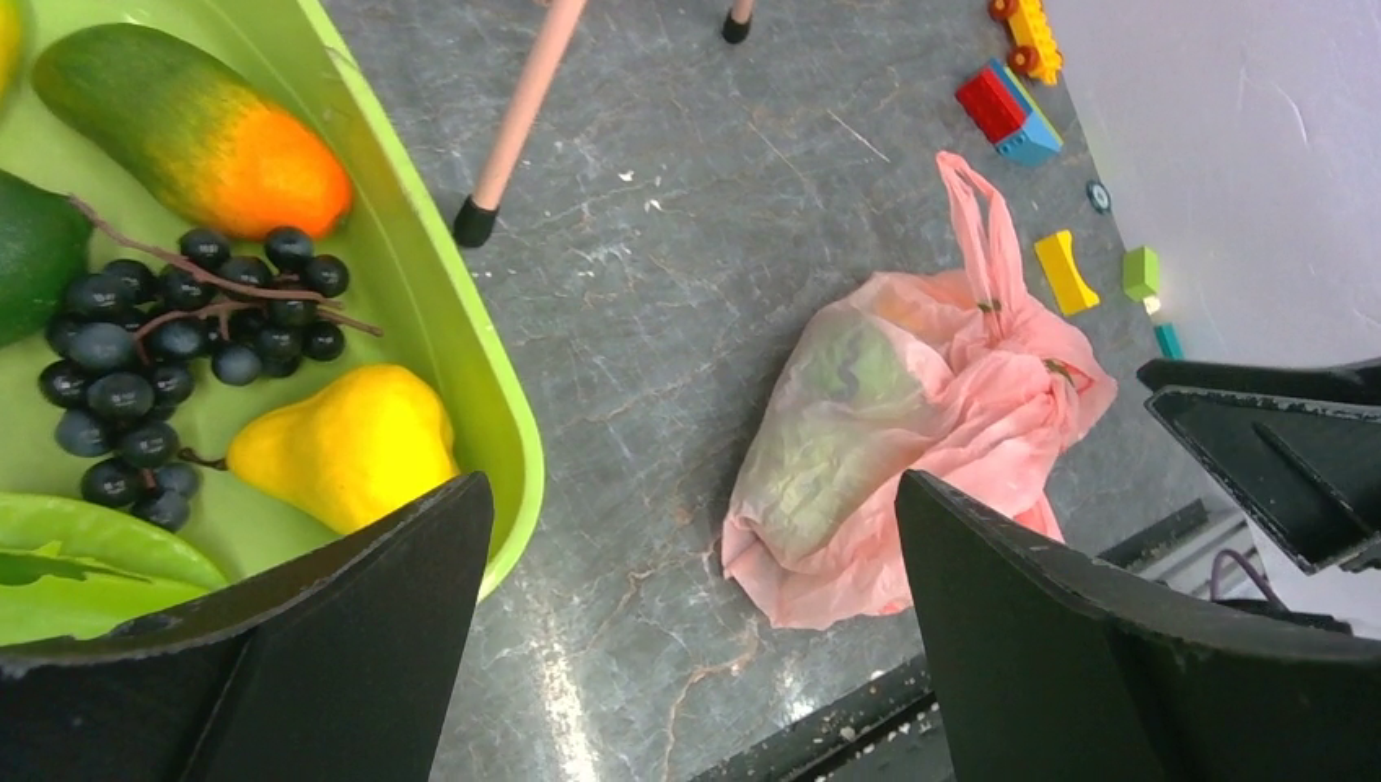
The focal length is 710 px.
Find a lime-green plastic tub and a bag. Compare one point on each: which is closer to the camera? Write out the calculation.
Lime-green plastic tub: pixel (271, 36), depth: about 31.0 cm
Bag: pixel (942, 382), depth: about 40.1 cm
Depths: 31.0 < 40.1
Answer: lime-green plastic tub
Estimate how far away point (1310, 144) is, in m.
0.662
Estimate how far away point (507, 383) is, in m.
0.292
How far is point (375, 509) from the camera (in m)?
0.273
